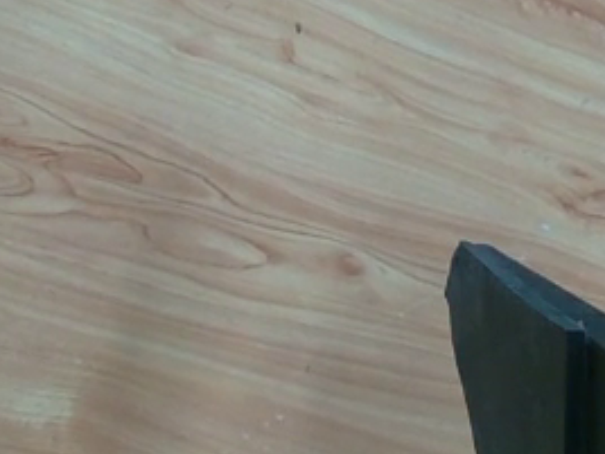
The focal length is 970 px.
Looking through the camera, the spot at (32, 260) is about 314 mm away.
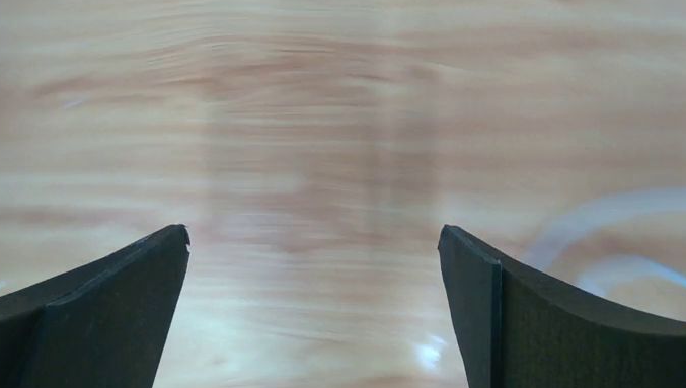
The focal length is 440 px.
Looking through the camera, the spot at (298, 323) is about 296 mm away.
